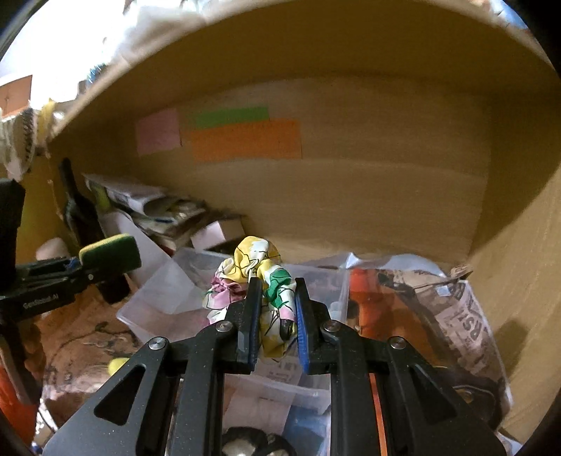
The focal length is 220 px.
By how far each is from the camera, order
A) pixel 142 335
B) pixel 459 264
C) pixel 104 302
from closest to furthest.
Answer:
1. pixel 142 335
2. pixel 459 264
3. pixel 104 302

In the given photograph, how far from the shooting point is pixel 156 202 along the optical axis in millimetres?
344

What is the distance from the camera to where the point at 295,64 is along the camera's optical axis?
193 mm

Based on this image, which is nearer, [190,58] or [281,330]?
[281,330]

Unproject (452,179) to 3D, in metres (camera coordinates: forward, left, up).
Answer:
(0.237, -0.268, 0.080)

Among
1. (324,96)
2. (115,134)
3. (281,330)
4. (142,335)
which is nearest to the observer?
(281,330)

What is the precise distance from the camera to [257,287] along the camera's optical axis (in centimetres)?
10.9

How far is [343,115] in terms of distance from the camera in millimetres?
263

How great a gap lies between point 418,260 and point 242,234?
1.061 feet

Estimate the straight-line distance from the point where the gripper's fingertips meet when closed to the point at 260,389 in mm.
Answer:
150

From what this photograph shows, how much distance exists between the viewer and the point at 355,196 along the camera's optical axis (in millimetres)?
314

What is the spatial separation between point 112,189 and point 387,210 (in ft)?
1.549

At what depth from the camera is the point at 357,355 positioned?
5.9 centimetres

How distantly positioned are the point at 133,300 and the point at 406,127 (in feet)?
1.428

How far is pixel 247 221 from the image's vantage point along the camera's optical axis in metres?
0.404

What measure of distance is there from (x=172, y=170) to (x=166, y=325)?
12.05 inches

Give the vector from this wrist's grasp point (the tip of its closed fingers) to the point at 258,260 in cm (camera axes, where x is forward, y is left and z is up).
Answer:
(0.5, 1.1, 1.9)

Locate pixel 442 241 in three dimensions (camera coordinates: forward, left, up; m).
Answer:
(0.285, -0.282, -0.015)

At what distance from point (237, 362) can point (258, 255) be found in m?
0.079

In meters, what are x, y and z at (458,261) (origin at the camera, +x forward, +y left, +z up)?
(0.284, -0.330, -0.053)

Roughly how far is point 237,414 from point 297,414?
0.205ft

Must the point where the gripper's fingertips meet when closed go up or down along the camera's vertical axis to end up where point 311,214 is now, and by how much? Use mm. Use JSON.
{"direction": "up", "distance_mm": 65}

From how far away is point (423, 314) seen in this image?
0.256m

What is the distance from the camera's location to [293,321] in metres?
0.098

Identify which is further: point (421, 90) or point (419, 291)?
point (419, 291)

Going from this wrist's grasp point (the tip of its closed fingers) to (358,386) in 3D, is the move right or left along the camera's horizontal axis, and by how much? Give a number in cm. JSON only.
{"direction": "right", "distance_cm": 2.2}

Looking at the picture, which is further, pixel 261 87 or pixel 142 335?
pixel 261 87
